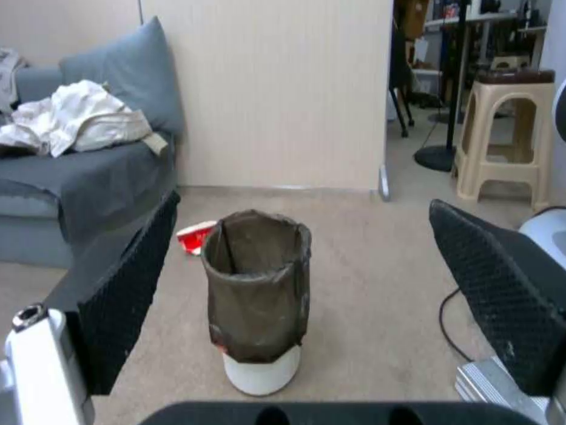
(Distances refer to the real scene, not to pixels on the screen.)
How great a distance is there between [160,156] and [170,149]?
131mm

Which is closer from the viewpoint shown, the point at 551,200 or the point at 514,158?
the point at 551,200

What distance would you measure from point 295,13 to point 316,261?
948 millimetres

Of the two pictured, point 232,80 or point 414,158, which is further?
point 414,158

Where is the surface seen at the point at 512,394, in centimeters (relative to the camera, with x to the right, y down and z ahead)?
(46.1, 27.4, 58.9)

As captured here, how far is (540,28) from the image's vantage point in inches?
153.00

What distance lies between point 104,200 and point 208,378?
0.808 metres

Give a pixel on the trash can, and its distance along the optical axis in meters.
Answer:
(256, 300), 0.582 meters

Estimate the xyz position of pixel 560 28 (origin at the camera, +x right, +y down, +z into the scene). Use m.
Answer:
(1.441, -0.718, 1.538)

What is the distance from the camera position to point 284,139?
1649 mm

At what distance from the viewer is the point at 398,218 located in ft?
4.461

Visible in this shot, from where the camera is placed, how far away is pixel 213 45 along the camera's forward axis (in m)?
1.570

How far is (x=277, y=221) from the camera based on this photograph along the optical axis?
2.497 ft

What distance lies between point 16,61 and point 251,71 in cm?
136.5

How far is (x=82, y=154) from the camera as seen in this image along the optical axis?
1.285 meters

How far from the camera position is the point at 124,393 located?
685 mm

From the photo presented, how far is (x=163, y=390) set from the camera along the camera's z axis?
2.267 feet

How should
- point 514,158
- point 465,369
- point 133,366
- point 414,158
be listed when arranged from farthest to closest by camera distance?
point 414,158, point 514,158, point 133,366, point 465,369
